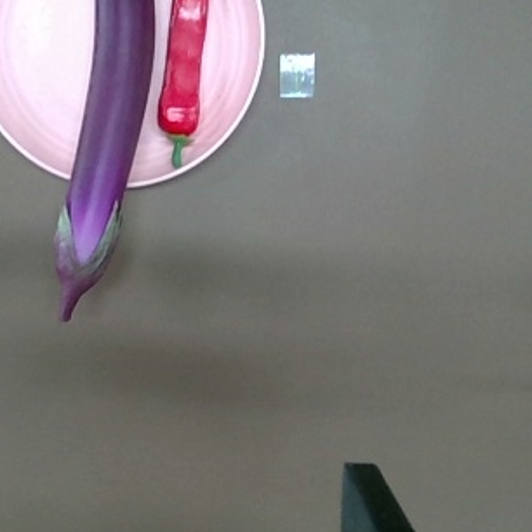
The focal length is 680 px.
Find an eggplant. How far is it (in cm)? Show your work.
Position in the image: (87, 233)
Opposite edges: (82, 124), (139, 133)
Span in pixels = sqrt((139 - 82)^2 + (133 - 124)^2) = 58 px
Real span: about 3.6 cm
Depth = focal length * real span / span in pixels = 680 * 3.6 / 58 = 42.2 cm
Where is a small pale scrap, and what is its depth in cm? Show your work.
Position in the image: (296, 66)
Opposite edges: (297, 54), (297, 98)
Span in pixels = 98 - 54 = 44 px
Real span: about 3.0 cm
Depth = focal length * real span / span in pixels = 680 * 3.0 / 44 = 46.4 cm
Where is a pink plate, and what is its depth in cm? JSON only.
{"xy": [30, 11], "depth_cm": 46.2}
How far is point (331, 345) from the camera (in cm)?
49.6
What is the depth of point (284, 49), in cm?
47.3
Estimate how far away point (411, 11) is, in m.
0.469
